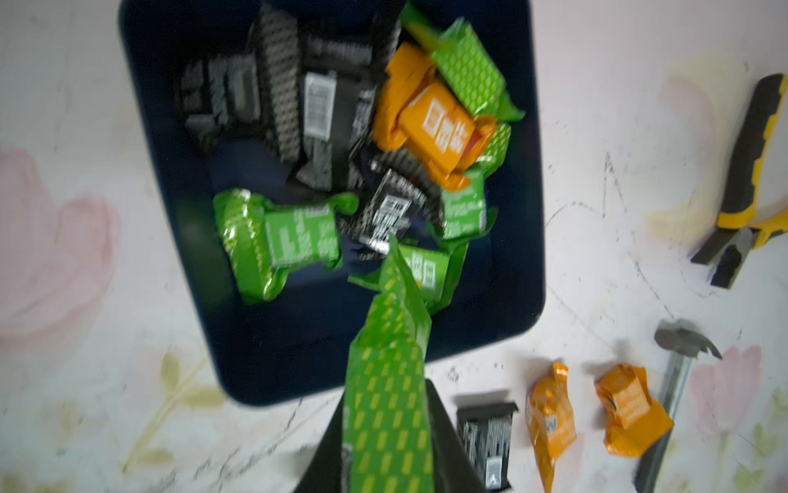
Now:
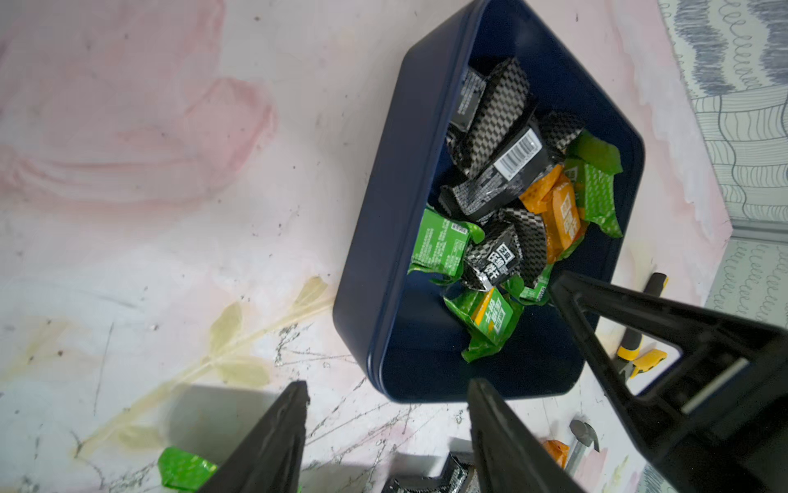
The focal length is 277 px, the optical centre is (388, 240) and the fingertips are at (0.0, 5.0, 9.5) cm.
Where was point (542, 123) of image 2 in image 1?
[369, 37]
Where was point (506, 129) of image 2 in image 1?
[294, 89]
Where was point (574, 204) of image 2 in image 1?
[454, 105]
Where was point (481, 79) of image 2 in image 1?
[244, 56]
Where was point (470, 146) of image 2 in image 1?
[276, 129]
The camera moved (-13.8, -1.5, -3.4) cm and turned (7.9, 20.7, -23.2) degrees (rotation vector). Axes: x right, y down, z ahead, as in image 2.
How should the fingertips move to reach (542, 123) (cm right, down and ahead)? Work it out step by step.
Same point in image 1: (369, 37)
Lens distortion: small
Without the rotation = (369, 37) rotated by (-7.9, -20.7, 23.2) degrees = (345, 73)
Parallax in x = 345 - 542 = -197 px
Pixels from centre = 345 - 388 = -43 px
Depth = (focal length * move right - pixels from centre * move ahead) / parallax = (277 * (-13.8) - (-43) * (-3.4)) / (-197) = (-3822.6 - 146.2) / (-197) = -3968.8 / (-197) = 20.1 cm
Right of the camera ≈ 11.2 cm
Down from the camera ≈ -8.0 cm
Offset = (right, down, depth) - fingertips = (11.2, -8.0, 20.1) - (0.0, 5.0, 9.5) = (11.2, -13.0, 10.6) cm
Would closing now pinch that exact spot? no
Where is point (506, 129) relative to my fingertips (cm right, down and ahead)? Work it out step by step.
Same point in image 1: (294, 89)
Lens distortion: small
Without the rotation = (294, 89) rotated by (-7.9, -20.7, 23.2) degrees = (250, 69)
Parallax in x = 250 - 506 = -256 px
Pixels from centre = 250 - 388 = -138 px
Depth = (focal length * move right - pixels from centre * move ahead) / parallax = (277 * (-13.8) - (-138) * (-3.4)) / (-256) = (-3822.6 - 469.2) / (-256) = -4291.8 / (-256) = 16.8 cm
Right of the camera ≈ 7.2 cm
Down from the camera ≈ -6.3 cm
Offset = (right, down, depth) - fingertips = (7.2, -6.3, 16.8) - (0.0, 5.0, 9.5) = (7.2, -11.3, 7.3) cm
Would closing now pinch that exact spot? no
